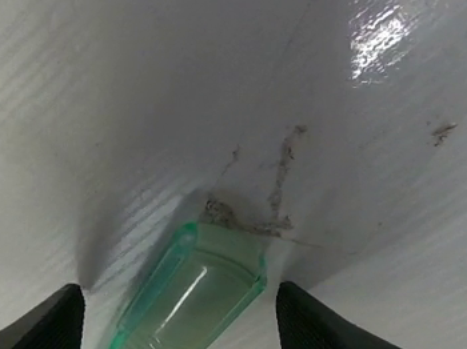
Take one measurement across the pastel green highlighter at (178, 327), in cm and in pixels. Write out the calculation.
Real size ≈ 2.6 cm
Edges: (132, 295), (208, 348)
Apparent size = √((208 − 132)² + (348 − 295)²) = 93 px
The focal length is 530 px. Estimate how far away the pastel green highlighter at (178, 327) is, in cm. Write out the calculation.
Distance from the camera = focal length × real size / apparent size = 530 × 2.6 / 93 = 14.8 cm
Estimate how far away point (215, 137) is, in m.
0.124
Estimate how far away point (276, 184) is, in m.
0.131
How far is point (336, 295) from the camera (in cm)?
15.1
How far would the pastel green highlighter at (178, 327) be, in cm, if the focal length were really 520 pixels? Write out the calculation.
Distance from the camera = focal length × real size / apparent size = 520 × 2.6 / 93 = 14.5 cm
